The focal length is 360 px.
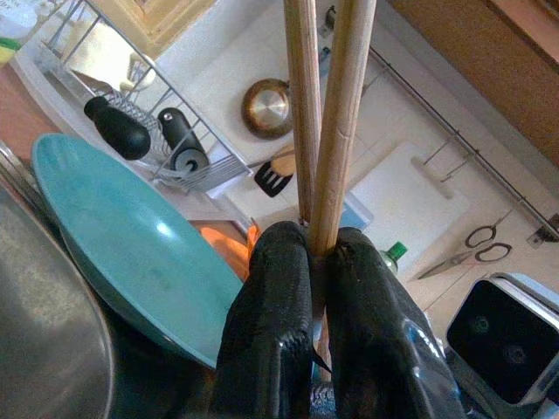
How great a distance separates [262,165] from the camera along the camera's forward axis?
857 millimetres

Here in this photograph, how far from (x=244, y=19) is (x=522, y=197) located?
74.7cm

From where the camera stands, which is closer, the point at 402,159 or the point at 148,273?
the point at 148,273

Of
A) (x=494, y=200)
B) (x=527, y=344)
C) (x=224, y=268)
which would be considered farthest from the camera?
(x=494, y=200)

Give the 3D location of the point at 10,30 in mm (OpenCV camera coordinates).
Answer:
(-243, -163, 314)

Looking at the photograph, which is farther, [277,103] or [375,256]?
[277,103]

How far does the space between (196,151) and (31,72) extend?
0.794 ft

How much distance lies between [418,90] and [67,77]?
0.704 metres

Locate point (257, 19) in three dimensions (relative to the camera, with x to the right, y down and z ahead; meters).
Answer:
(-0.061, -0.461, 0.838)

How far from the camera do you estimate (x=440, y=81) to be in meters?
0.805

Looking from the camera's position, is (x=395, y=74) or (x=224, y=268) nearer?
(x=224, y=268)

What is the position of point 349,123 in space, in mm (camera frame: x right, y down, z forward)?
(14, -19, 76)

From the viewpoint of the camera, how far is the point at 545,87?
58.2 centimetres

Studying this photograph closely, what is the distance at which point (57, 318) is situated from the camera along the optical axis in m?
0.198

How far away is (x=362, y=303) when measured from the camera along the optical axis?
0.065 m

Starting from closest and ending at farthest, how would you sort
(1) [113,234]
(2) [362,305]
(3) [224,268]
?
(2) [362,305]
(1) [113,234]
(3) [224,268]

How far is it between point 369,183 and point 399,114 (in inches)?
6.89

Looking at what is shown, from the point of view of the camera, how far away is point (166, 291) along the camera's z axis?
0.292 m

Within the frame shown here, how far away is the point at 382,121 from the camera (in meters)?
0.817

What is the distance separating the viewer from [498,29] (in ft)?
1.846

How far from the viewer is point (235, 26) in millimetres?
804

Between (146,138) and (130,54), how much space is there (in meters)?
0.168

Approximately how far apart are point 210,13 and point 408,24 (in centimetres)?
44.4
